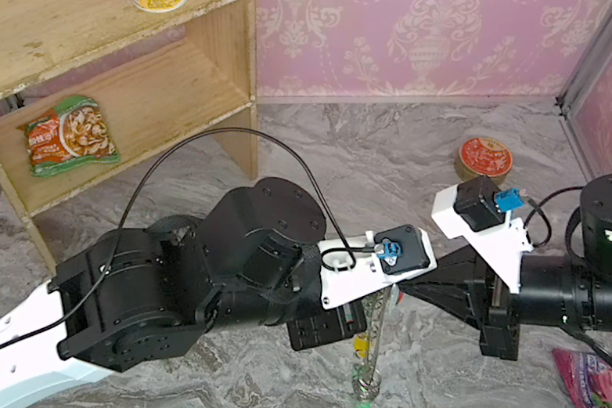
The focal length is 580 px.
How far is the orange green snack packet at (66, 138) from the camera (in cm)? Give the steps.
Actual size ≈ 12.4 cm
Edge pixels: (25, 149), (108, 126)
Apparent size = √((108 − 25)² + (149 − 126)²) = 86 px
Depth = focal length × actual size / apparent size = 580 × 12.4 / 86 = 83.6 cm
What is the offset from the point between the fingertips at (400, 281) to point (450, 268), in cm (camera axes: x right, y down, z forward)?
3.2, -2.1, -4.3
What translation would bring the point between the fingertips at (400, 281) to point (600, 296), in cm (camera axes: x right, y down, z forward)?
12.4, -1.2, -10.5
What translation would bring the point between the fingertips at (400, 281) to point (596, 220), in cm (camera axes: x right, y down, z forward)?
9.8, -7.3, -14.5
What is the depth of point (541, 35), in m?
1.15
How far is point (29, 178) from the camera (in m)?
0.83
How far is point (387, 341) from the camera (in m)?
0.90
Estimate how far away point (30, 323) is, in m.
0.38
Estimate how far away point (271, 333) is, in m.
0.91
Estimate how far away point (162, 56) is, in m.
1.01
